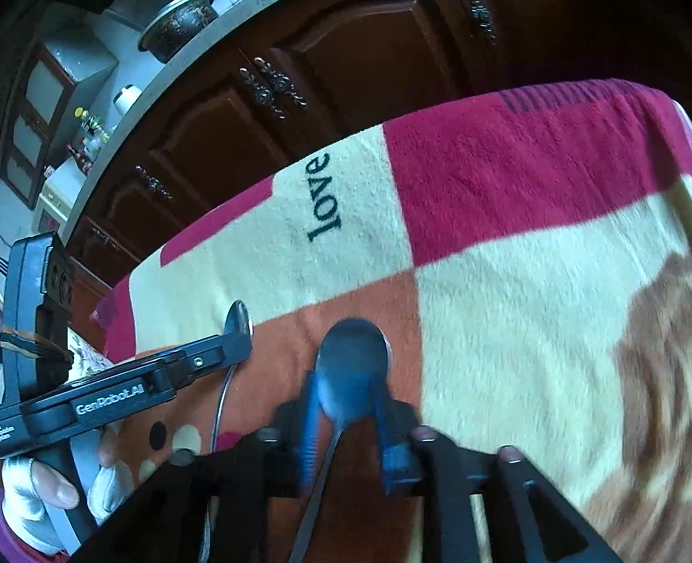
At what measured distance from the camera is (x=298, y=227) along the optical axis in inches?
7.21

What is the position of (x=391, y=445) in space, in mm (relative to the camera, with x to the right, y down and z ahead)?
(14, 48, 74)

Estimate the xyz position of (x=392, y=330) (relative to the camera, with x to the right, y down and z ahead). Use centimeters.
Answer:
(2.3, 2.4, 14.0)

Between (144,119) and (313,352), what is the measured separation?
27.33 inches

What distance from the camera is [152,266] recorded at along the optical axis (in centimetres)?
26.4

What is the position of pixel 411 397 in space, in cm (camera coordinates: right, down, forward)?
(2.9, 5.1, 11.7)

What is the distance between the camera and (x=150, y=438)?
0.18 m

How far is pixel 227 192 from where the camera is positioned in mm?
665

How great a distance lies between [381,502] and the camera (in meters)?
0.09

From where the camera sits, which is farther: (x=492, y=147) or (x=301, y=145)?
(x=301, y=145)

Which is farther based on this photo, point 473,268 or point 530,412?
point 473,268

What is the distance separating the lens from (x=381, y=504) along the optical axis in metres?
0.09

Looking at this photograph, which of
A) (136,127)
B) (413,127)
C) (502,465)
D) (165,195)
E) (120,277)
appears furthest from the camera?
(120,277)

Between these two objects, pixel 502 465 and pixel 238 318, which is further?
pixel 238 318

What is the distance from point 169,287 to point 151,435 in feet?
0.48

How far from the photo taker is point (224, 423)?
0.16 metres

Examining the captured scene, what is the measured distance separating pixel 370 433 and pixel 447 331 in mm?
59

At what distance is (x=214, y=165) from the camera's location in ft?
1.96

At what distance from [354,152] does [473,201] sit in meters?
0.08

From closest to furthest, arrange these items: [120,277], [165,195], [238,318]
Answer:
[238,318] < [165,195] < [120,277]

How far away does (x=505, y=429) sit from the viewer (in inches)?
3.52

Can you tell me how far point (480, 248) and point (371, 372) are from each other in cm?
8.1

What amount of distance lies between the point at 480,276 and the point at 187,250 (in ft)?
0.79
